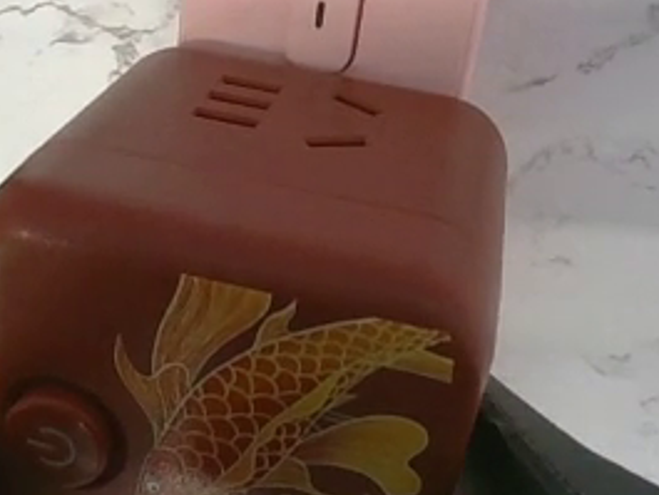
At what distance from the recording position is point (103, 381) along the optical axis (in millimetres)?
103

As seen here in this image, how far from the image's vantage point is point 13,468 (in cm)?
11.1

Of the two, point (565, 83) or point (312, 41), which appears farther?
point (565, 83)

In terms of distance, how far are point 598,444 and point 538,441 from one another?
0.090 m

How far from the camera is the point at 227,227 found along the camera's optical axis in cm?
9.7

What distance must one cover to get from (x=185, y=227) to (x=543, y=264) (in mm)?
101

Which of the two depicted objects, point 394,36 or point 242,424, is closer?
point 242,424

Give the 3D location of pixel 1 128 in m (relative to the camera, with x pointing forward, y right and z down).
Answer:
(0.191, -0.066, -0.024)

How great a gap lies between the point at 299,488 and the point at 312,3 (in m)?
0.069

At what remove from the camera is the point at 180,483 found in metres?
0.107

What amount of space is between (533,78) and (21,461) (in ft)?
0.344

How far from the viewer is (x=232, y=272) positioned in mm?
96

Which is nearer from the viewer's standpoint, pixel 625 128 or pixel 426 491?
pixel 426 491

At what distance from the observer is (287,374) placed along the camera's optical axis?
0.325ft

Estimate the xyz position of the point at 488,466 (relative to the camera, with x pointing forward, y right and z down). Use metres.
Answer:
(0.121, 0.019, 0.027)

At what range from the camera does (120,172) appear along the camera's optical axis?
0.103 m

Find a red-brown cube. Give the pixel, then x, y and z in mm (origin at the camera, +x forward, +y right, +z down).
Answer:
(239, 351), at (99, -9, 11)

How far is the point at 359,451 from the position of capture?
0.333 feet
